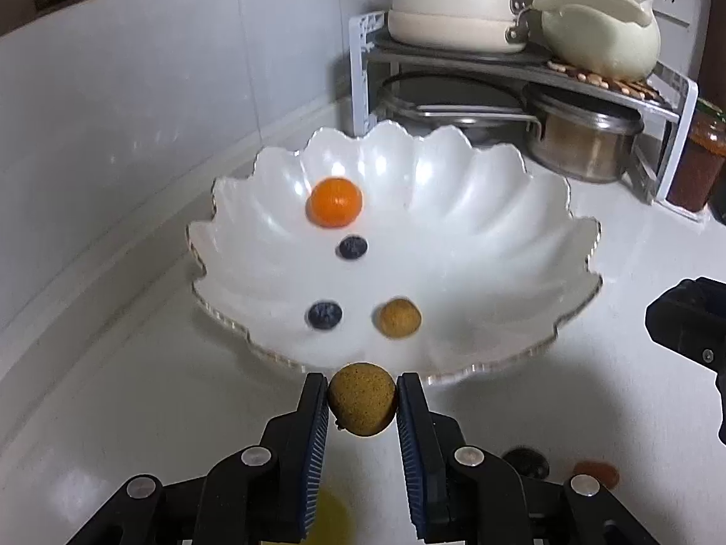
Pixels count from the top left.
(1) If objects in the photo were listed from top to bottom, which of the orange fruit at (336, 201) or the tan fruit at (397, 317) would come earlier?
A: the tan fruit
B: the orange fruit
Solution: B
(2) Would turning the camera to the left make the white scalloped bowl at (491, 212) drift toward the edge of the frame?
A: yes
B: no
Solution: A
